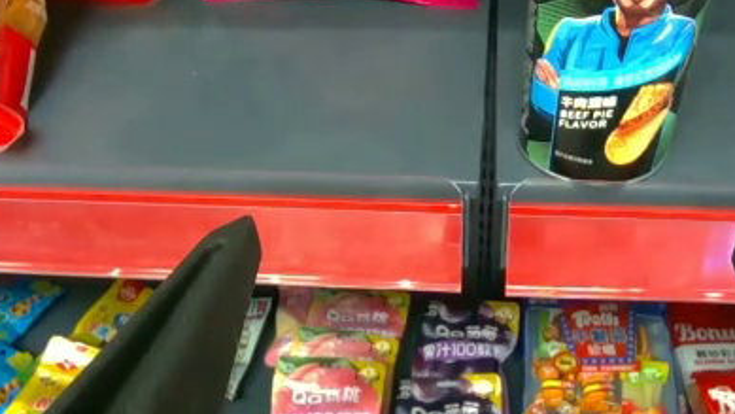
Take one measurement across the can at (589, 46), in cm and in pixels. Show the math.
Actual size ≈ 5.7 cm
Endpoints: (530, 44), (693, 51)
Size in pixels = √((693 − 530)² + (51 − 44)²) = 163 px
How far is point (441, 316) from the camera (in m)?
0.696
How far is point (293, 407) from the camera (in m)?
0.604
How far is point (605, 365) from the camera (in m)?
0.635
